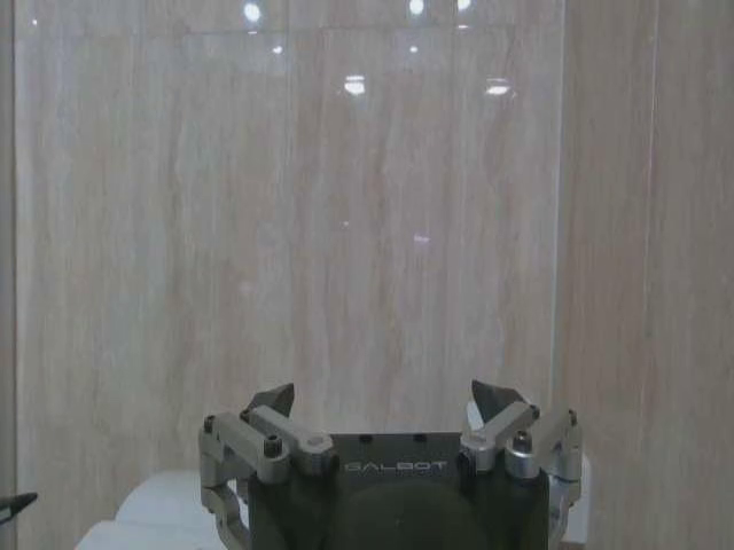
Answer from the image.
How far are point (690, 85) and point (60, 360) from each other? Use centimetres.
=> Estimated: 105.9cm.
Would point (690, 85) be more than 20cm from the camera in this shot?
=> Yes.
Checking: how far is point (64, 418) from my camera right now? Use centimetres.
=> I'd say 76.0cm.
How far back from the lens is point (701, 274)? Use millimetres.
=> Point (701, 274) sits about 317mm away.
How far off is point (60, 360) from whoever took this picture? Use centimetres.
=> Point (60, 360) sits about 76.1cm away.
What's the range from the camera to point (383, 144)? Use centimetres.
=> Roughly 66.8cm from the viewpoint.
